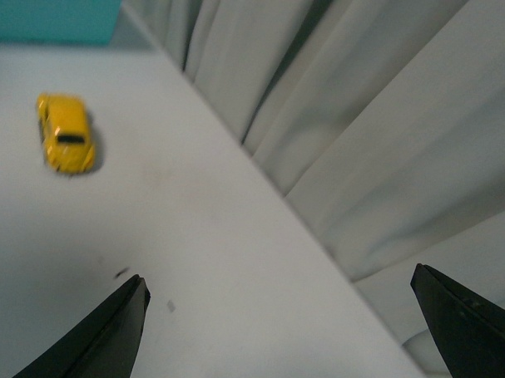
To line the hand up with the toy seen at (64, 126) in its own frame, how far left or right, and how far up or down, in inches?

It's 7.2 inches left and 1.1 inches down.

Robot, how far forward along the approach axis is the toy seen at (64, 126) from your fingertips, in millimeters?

Around 246 millimeters to go.

